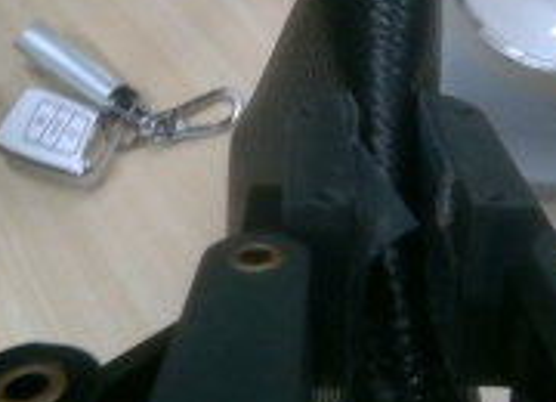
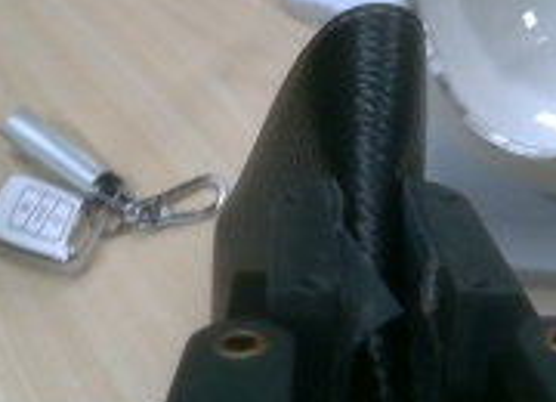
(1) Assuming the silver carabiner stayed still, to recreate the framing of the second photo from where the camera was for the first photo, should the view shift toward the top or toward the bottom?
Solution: toward the top
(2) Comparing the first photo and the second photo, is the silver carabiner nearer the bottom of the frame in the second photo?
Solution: yes
